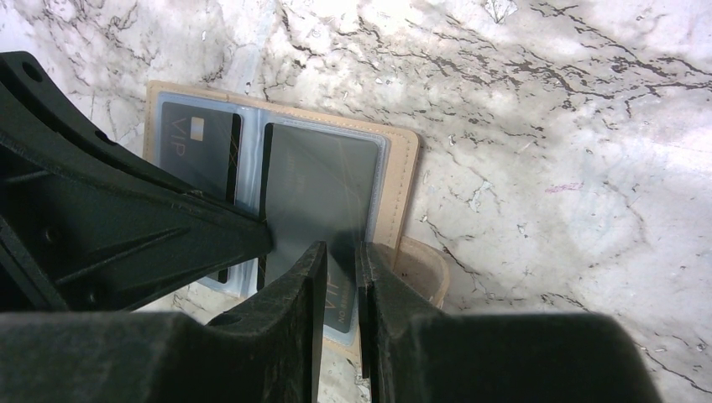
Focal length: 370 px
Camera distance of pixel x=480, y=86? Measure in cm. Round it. 13 centimetres.
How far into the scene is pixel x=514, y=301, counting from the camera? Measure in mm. 132 millimetres.
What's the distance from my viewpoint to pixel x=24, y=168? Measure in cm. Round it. 12 centimetres.
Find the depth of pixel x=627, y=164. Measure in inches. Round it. 4 inches.
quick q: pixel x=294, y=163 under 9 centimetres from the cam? Nope.
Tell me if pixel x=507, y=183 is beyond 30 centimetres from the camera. Nope.
